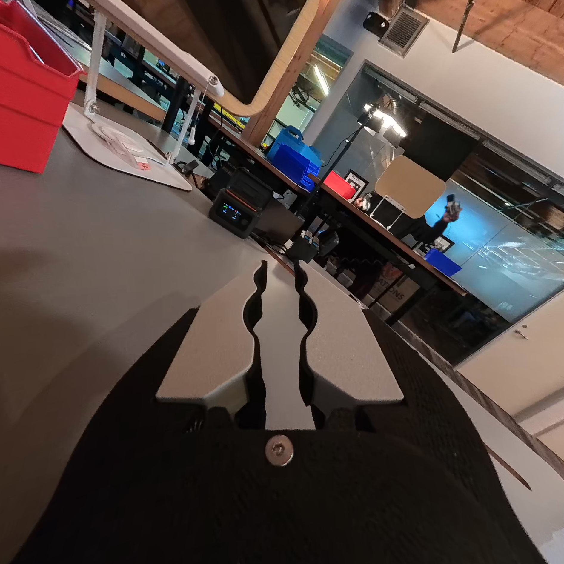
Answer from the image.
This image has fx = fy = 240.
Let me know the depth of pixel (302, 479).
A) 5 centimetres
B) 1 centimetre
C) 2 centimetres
A
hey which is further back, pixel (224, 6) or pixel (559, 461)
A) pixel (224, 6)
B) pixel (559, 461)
B
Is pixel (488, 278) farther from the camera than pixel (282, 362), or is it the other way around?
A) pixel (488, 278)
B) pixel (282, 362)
A
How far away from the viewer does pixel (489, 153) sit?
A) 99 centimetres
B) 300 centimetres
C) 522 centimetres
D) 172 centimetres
B
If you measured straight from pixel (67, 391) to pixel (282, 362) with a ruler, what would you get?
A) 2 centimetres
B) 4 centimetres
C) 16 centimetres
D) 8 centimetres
C
